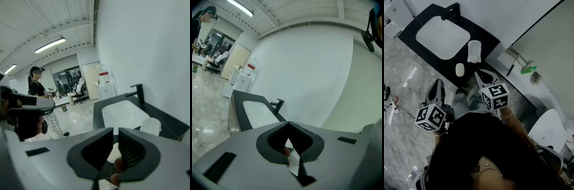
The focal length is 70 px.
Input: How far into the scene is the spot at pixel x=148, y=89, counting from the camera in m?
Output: 0.44 meters.
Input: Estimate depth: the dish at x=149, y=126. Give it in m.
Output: 0.23 meters.
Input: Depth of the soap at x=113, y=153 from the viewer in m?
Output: 0.24 meters.
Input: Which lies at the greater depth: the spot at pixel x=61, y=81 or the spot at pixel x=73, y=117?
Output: The spot at pixel x=61, y=81.
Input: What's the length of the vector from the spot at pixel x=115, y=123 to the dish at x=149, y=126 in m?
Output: 0.40 meters.
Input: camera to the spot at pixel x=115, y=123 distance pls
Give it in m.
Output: 0.61 meters.
